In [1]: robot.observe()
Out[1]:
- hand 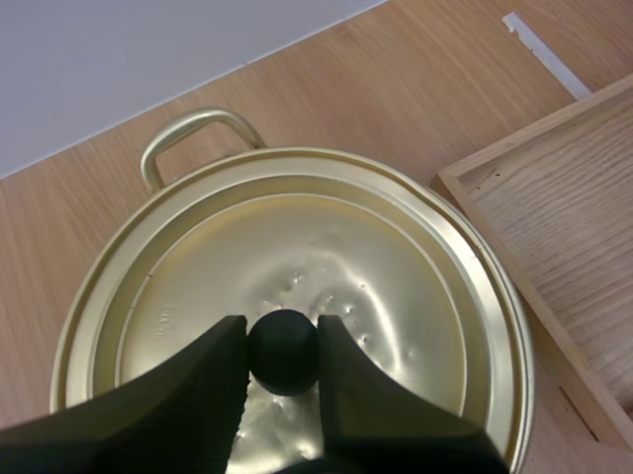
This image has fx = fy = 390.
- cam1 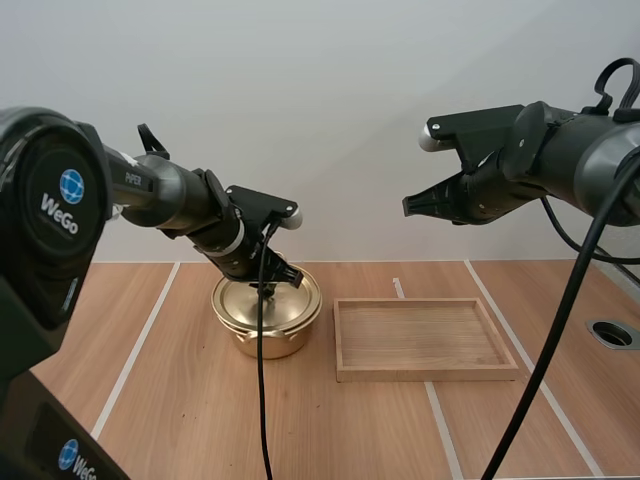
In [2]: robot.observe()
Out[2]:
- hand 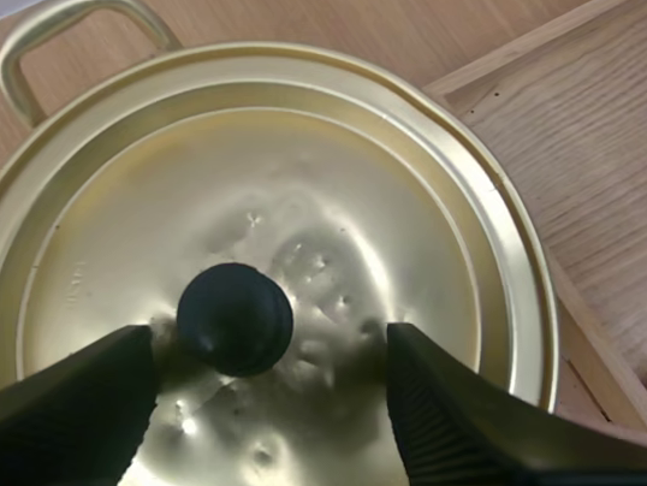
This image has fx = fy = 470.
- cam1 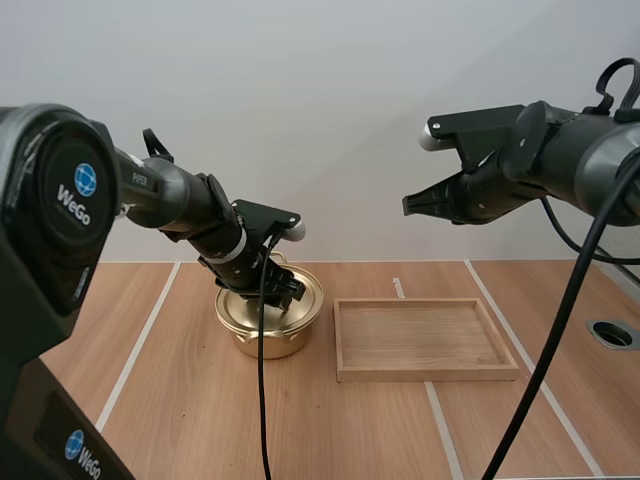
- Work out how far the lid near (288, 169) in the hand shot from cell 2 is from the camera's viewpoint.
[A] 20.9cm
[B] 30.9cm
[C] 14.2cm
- C
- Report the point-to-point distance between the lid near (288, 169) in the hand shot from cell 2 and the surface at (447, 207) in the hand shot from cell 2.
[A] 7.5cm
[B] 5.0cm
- B
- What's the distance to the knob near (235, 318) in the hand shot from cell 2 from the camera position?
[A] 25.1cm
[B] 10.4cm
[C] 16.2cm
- B
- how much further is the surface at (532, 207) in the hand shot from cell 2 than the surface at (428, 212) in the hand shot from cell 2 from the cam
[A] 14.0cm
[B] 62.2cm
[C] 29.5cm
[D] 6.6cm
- D
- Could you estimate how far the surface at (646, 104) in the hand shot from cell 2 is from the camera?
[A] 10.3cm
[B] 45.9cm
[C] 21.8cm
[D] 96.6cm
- C
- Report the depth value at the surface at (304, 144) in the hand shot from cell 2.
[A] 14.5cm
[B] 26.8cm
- A
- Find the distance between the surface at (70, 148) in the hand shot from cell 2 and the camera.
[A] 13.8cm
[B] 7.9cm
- A
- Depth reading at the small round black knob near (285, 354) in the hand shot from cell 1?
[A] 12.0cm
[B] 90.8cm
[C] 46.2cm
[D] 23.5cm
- A
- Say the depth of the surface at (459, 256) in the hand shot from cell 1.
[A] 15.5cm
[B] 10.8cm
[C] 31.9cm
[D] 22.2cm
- A
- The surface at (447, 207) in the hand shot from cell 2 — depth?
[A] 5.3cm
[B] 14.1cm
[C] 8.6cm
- B
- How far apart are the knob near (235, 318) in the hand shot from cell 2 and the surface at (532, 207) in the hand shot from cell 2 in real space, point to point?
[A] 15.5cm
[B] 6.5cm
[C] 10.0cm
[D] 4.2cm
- A
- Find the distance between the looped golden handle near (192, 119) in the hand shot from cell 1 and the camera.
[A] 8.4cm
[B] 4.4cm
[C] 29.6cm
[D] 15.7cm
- D
